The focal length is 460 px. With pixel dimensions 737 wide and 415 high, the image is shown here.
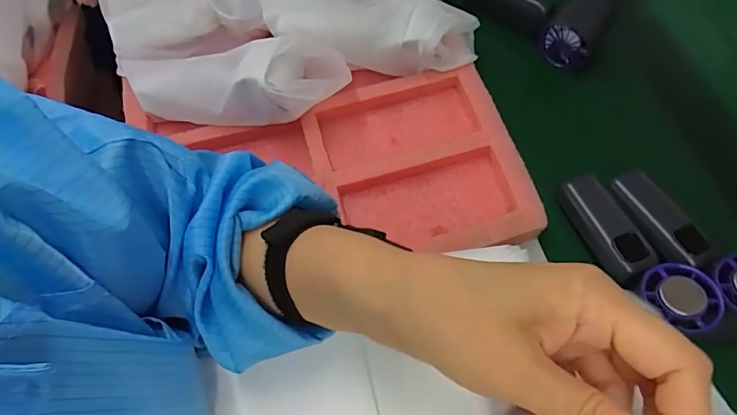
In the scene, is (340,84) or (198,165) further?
(340,84)

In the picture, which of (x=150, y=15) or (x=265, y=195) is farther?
(x=150, y=15)

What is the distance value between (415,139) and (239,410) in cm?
27.2

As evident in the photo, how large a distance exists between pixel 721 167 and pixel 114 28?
2.361 feet

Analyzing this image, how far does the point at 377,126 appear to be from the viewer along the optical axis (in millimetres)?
449

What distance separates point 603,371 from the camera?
7.62 inches

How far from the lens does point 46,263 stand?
0.637ft

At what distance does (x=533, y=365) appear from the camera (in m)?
0.166

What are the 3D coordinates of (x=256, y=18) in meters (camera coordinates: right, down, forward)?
(-0.105, -0.178, 0.443)

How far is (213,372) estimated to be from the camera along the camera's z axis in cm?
33.8

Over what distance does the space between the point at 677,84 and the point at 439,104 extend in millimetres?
327

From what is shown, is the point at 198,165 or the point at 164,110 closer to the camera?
the point at 198,165

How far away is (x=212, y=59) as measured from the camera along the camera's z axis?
1.387ft

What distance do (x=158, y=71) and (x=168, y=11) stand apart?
77mm

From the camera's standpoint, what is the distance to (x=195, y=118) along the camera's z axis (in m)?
0.431

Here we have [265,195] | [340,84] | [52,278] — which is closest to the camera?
[52,278]

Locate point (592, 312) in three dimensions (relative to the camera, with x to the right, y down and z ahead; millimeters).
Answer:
(82, 38, 168)

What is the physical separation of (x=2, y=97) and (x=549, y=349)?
9.96 inches

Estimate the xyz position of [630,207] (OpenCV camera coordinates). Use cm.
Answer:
(22.1, 0.0, 38.7)

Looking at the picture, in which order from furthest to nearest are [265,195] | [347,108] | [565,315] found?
1. [347,108]
2. [265,195]
3. [565,315]

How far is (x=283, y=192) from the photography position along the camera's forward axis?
278mm

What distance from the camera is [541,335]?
0.178 metres

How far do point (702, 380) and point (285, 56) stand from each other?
1.182 feet
